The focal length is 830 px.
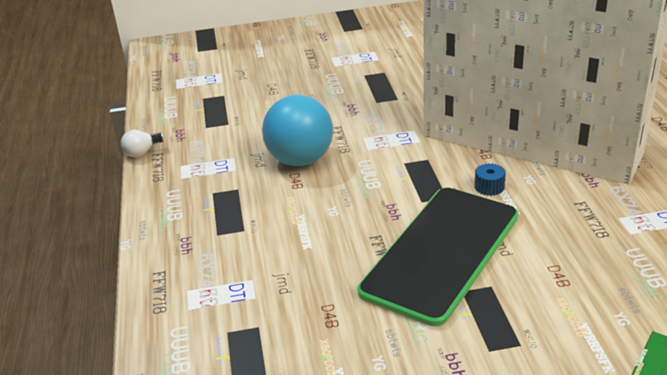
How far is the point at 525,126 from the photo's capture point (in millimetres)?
746

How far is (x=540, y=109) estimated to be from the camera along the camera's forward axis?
2.392ft

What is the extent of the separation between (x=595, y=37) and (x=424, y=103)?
17.8 cm

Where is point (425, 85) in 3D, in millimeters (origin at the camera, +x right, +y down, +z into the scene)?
(87, -96, 776)

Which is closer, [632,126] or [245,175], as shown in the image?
[632,126]

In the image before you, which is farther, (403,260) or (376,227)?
(376,227)

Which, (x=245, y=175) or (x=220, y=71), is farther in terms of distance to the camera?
(x=220, y=71)

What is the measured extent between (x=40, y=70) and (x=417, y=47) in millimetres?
1978

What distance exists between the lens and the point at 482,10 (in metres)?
0.705

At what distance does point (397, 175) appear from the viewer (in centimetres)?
76.1

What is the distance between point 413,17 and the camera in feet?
3.397

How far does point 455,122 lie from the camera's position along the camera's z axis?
782 mm

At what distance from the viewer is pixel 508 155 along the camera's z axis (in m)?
0.773

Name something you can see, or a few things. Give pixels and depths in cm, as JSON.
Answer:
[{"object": "ball", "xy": [297, 130], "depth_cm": 73.8}, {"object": "bulb", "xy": [139, 142], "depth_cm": 79.8}, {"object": "gear", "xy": [490, 179], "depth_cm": 71.7}, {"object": "phone", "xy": [438, 256], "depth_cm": 65.3}]

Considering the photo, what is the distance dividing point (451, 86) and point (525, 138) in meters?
0.082

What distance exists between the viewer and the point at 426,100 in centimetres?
78.5

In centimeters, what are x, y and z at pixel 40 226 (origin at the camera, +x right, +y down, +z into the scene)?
(-69.8, 9.3, 196.7)

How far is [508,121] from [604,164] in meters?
0.092
